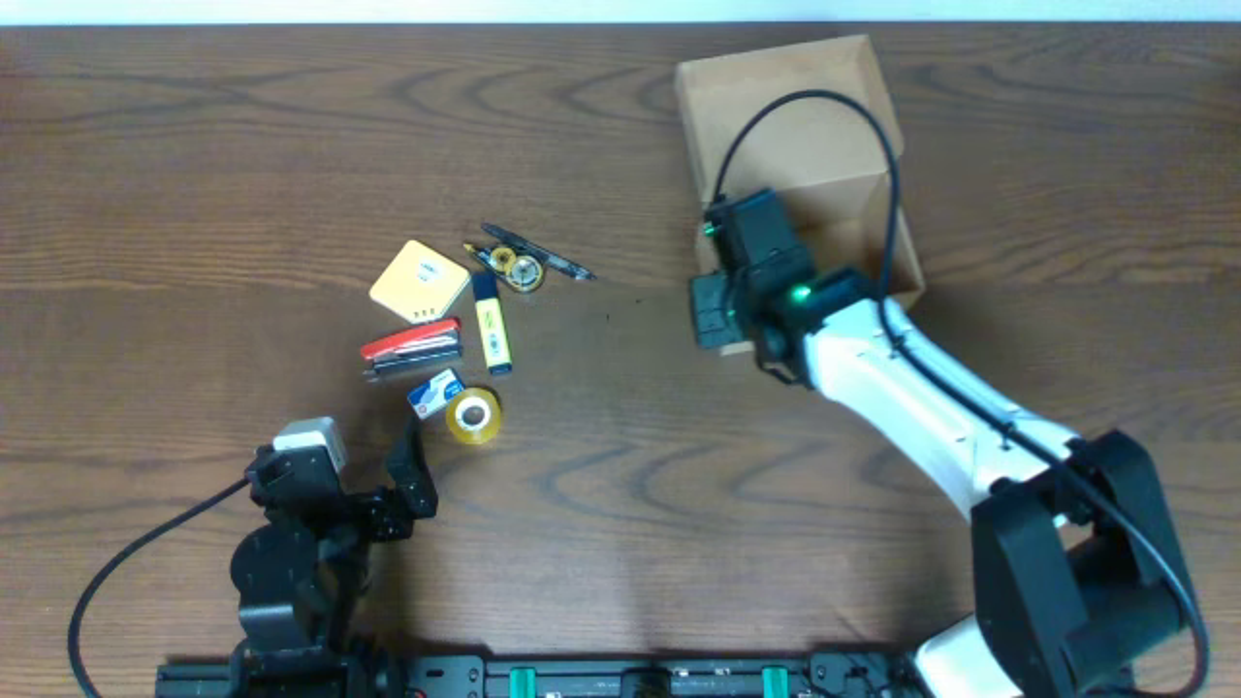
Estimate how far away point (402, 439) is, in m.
0.735
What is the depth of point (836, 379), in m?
0.581
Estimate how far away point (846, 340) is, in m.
0.567
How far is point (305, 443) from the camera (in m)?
0.765
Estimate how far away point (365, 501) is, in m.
0.688
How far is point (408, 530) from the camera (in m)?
0.724
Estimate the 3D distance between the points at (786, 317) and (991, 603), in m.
0.221
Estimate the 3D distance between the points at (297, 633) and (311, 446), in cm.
23.0
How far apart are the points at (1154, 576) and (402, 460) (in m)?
0.514
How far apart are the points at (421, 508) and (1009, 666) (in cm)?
45.5
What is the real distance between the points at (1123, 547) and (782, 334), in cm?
24.0
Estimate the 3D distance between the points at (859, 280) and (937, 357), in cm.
9.4
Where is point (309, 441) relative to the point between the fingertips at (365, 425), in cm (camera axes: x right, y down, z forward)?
-4.7, 1.3, -0.8
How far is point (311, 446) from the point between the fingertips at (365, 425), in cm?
5.1
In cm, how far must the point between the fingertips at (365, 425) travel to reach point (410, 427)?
5.5
